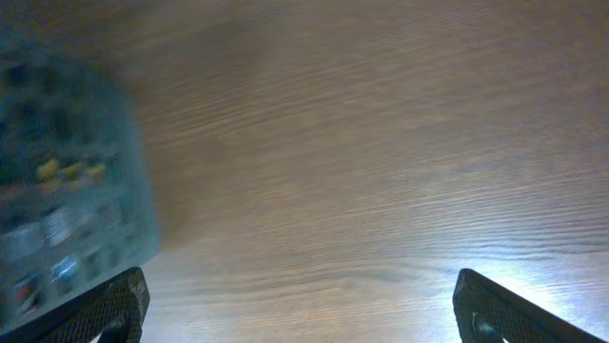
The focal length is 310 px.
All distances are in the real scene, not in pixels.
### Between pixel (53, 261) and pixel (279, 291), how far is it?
Best guess: 7.3 inches.

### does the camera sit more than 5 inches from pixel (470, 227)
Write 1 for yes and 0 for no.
1

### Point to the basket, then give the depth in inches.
(66, 210), 8.3 inches

